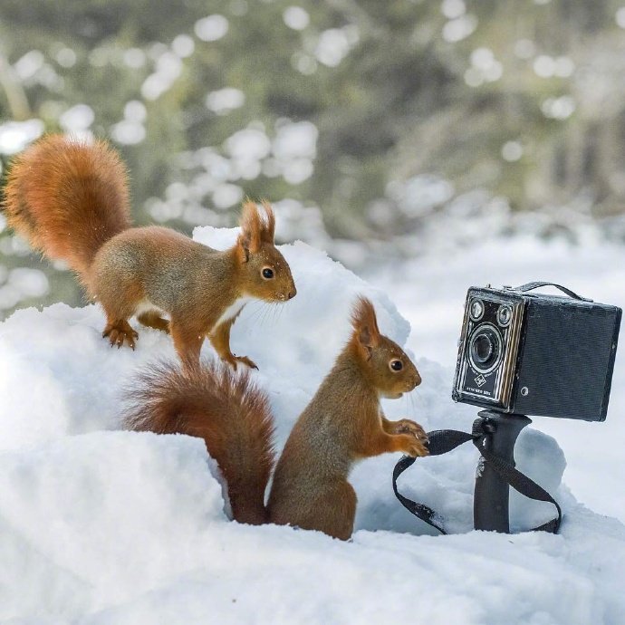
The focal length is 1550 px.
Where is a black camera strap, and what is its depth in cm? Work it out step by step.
Position in the image: (496, 464)
Edges: (402, 458), (556, 502)
Size in pixels = √((556 - 402)² + (502 - 458)²) = 160 px
Physical size ≈ 14.6 cm
Depth = focal length · physical size / size in pixels = 1550 · 14.6 / 160 = 141.4 cm
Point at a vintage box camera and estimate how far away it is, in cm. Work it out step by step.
Position in the image: (537, 353)
Edges: (459, 344), (613, 362)
Size in pixels = √((613 - 459)² + (362 - 344)²) = 155 px
Physical size ≈ 13.7 cm
Depth = focal length · physical size / size in pixels = 1550 · 13.7 / 155 = 137.0 cm
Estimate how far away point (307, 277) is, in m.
1.679
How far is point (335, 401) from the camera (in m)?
1.399
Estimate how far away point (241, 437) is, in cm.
136.3
